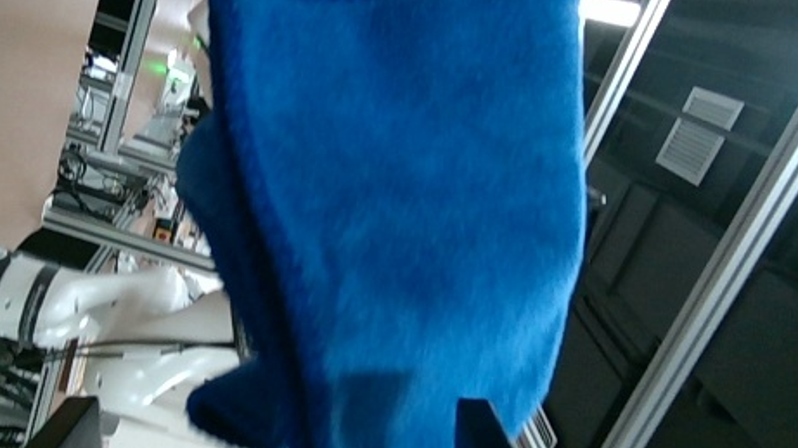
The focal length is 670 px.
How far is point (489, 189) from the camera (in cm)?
17.0
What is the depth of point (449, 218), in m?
0.17
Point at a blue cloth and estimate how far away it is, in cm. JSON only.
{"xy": [381, 173], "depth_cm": 16.0}
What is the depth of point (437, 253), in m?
0.17
